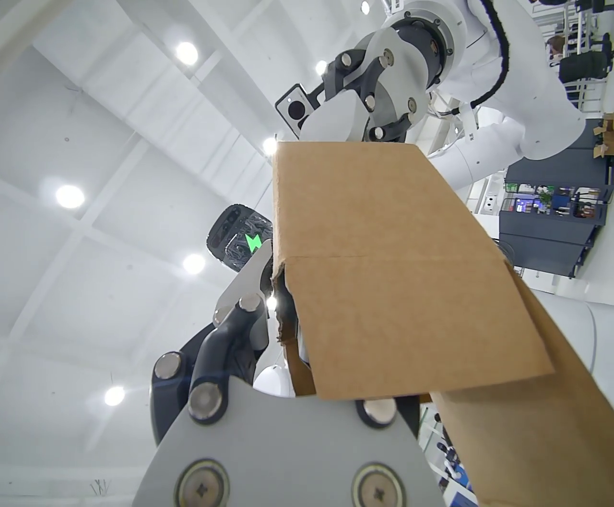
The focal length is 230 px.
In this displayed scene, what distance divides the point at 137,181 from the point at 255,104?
224.4 centimetres

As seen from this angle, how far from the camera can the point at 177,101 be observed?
2.990m

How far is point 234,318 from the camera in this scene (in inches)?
3.31

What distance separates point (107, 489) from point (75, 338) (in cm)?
367.9

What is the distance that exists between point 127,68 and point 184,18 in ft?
4.248

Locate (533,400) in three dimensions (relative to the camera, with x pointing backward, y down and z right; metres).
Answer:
(-0.060, 0.045, 0.071)

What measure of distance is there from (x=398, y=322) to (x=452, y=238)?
0.143 feet

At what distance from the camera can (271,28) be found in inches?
143.71

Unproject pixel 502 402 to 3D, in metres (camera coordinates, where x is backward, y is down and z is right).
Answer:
(-0.068, 0.049, 0.067)

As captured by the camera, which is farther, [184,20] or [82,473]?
[82,473]

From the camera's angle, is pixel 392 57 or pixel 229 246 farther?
pixel 229 246

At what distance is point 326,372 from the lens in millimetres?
61

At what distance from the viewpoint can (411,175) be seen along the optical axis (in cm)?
10.9

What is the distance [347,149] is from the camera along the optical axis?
12.2 cm

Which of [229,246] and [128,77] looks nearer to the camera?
[229,246]

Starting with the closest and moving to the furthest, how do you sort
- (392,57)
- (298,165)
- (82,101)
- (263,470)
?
(263,470) < (298,165) < (392,57) < (82,101)

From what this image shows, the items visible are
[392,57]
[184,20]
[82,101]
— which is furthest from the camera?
[184,20]

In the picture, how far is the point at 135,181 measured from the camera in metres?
2.949

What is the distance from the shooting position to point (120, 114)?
2.695 metres

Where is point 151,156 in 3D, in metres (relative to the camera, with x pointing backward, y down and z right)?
(-2.980, -1.213, -1.880)

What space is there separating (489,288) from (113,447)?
5684 mm

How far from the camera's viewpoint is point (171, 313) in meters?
3.449

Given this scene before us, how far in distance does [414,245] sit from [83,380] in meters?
4.708
